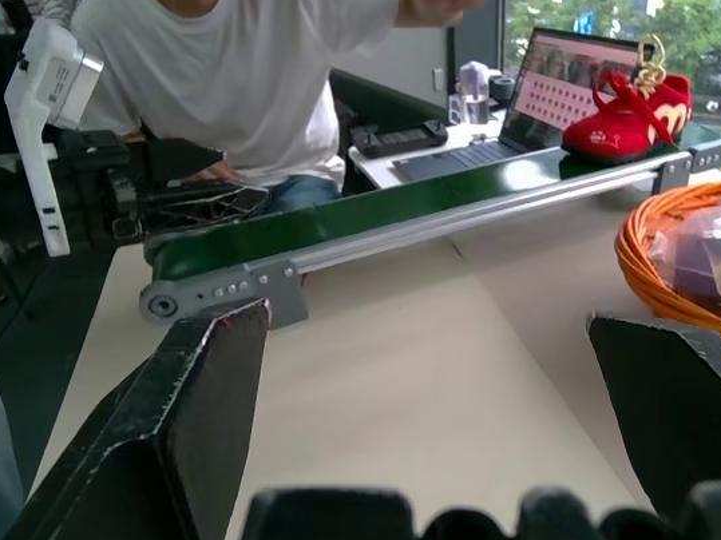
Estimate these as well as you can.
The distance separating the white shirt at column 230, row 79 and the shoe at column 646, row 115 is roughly 61.8cm.
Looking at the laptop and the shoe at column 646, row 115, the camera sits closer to the shoe.
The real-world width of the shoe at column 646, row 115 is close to 10.0cm.
